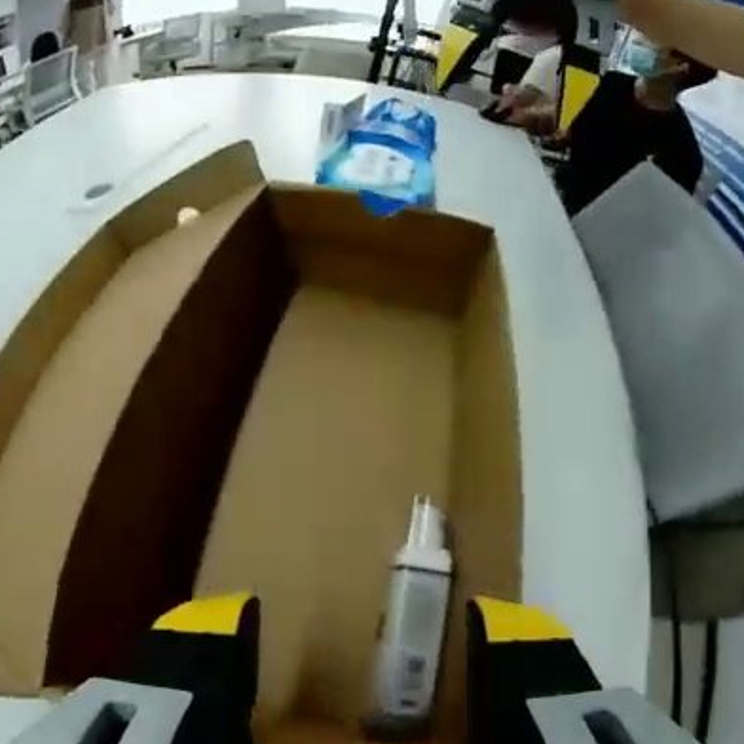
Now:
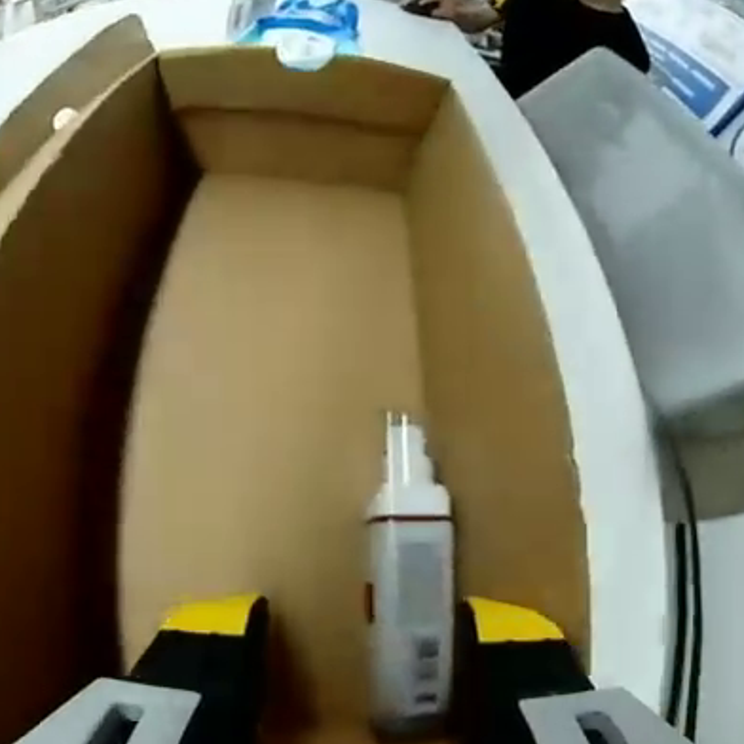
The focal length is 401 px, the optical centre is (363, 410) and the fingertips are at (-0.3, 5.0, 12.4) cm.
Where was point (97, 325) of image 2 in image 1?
[214, 395]
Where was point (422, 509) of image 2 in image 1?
[430, 565]
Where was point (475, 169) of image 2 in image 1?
[499, 316]
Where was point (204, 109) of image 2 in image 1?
[302, 232]
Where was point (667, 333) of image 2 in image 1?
[678, 443]
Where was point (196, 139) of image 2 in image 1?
[294, 253]
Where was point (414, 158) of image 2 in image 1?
[465, 291]
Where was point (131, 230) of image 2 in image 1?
[243, 325]
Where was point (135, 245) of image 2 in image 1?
[244, 336]
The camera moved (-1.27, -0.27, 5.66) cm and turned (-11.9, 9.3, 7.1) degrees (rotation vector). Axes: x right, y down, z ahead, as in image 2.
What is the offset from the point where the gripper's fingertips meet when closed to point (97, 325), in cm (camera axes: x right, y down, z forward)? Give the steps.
Same point in image 1: (214, 395)
Lens distortion: too large to triangulate
Estimated depth ≈ 13.3 cm
Right of the camera ≈ -10.7 cm
Down from the camera ≈ -3.4 cm
From the fingertips = (right, down, depth) - fingertips = (-10.7, -3.4, 13.3) - (-0.3, 5.0, 12.4) = (-10.4, -8.4, 0.9) cm
If I closed now, would that point be between the fingertips? no
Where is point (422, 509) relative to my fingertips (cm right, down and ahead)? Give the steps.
Same point in image 1: (430, 565)
Lens distortion: too large to triangulate
Estimated depth ≈ 13.1 cm
Right of the camera = (x - centre x) × depth / focal length = (422 - 363) × 13.1 / 401 = 1.9 cm
Down from the camera = (y - centre y) × depth / focal length = (509 - 410) × 13.1 / 401 = 3.2 cm
From the fingertips = (right, down, depth) - fingertips = (1.9, 3.2, 13.1) - (-0.3, 5.0, 12.4) = (2.2, -1.8, 0.7) cm
If I closed now, would that point be between the fingertips? maybe
